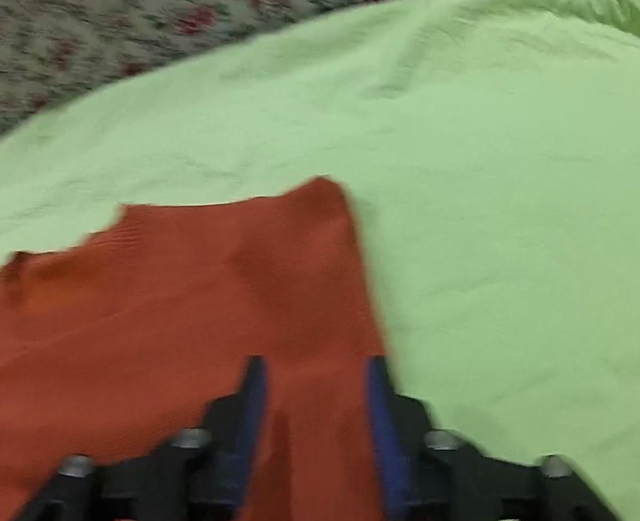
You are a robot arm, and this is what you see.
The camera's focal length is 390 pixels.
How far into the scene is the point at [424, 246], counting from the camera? 0.186 m, roughly.
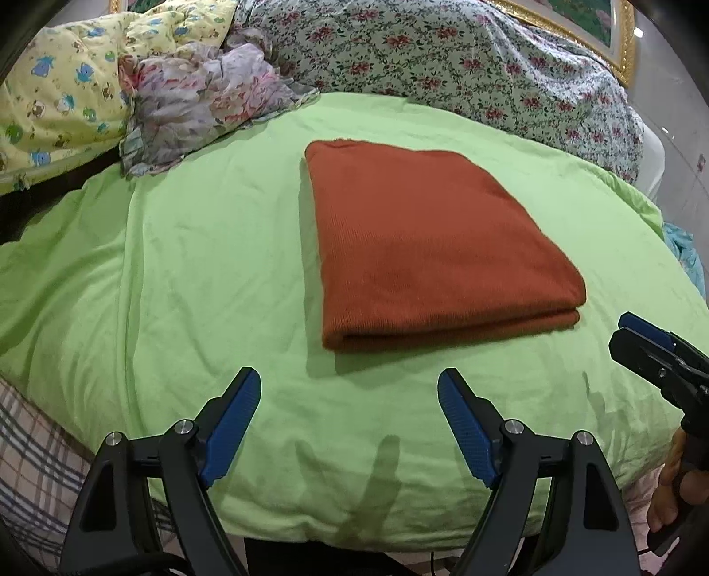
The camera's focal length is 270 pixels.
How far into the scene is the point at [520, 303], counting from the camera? 0.182 m, roughly.
